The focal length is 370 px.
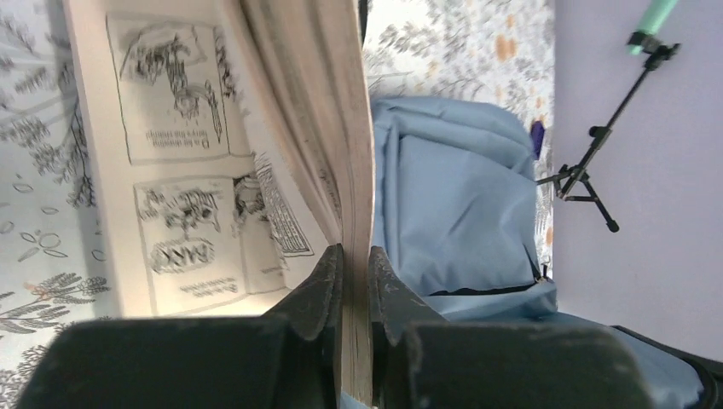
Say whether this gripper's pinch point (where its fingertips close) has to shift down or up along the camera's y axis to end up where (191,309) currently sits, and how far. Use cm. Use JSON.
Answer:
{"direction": "down", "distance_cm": 4.1}

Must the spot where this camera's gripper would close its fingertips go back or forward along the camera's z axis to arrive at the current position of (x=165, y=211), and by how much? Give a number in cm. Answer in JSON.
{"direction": "forward", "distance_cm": 5.9}

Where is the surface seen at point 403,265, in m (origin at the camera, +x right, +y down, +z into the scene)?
(0.034, 0.049, 0.313)

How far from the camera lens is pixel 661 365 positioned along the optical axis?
1.081 ft

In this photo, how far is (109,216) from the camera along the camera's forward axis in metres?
0.196

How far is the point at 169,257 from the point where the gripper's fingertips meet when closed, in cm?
12.6

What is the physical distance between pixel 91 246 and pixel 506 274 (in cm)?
34.8

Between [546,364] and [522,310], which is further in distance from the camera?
[522,310]

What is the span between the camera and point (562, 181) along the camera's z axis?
0.724m

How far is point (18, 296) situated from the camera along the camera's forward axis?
0.184 m

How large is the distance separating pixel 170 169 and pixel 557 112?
0.758m

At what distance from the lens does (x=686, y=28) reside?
0.599m

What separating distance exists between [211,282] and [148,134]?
9.2 centimetres

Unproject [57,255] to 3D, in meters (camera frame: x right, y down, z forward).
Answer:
(-0.164, 0.025, 0.194)

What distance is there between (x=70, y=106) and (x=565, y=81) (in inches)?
31.55

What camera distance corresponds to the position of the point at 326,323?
0.073 meters

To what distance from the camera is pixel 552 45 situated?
0.709 m

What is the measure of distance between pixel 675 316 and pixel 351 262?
32.71 inches

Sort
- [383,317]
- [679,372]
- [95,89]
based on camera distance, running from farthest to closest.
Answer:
[679,372], [95,89], [383,317]

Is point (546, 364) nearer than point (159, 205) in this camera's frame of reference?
Yes

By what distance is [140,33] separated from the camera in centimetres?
20.0

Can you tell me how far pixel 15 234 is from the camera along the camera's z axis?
18.2 cm

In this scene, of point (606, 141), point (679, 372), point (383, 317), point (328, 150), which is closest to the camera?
point (383, 317)

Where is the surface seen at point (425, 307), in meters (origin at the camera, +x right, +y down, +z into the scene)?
(0.014, 0.023, 0.084)

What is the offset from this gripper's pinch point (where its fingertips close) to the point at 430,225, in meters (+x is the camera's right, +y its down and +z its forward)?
(0.063, -0.003, 0.186)

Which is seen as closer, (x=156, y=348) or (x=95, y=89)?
(x=156, y=348)

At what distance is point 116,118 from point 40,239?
0.074m
